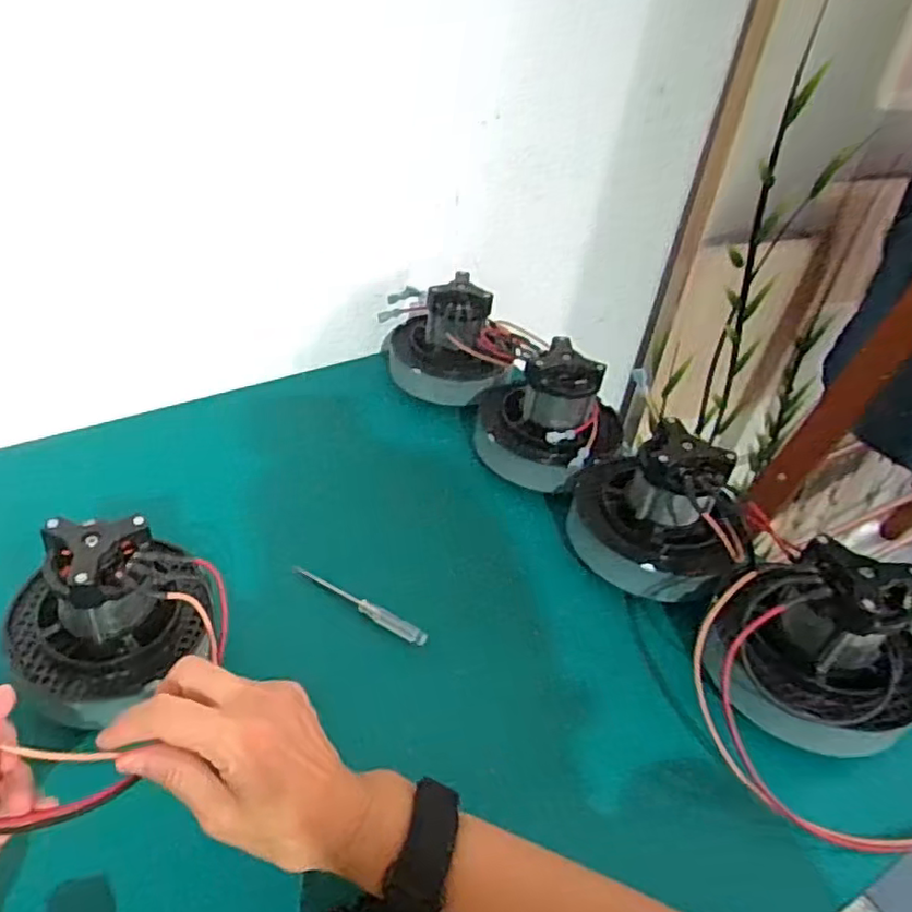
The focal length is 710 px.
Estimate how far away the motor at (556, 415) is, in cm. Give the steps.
Edge pixels: (480, 461), (604, 364)
Actual span ≈ 14.0 cm
Apparent span = √((604 - 480)² + (461 - 364)²) = 157 px
Depth = focal length × actual span / apparent span = 710 × 14.0 / 157 = 63.3 cm
